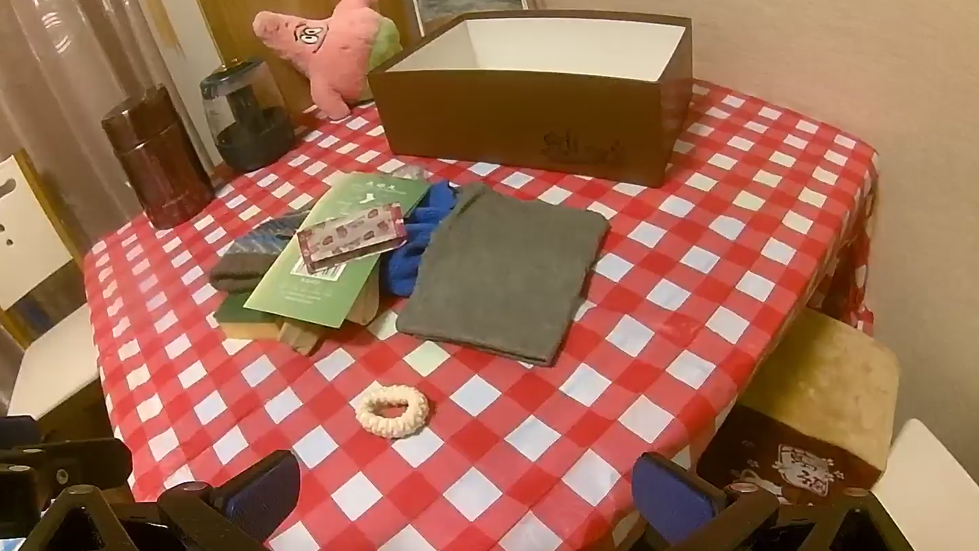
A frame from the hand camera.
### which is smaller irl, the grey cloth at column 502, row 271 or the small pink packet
small pink packet

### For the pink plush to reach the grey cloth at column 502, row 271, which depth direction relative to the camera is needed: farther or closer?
closer

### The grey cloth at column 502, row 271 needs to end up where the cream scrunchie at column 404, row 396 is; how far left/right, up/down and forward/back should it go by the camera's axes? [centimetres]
left by 7.4, down by 9.4, back by 6.0

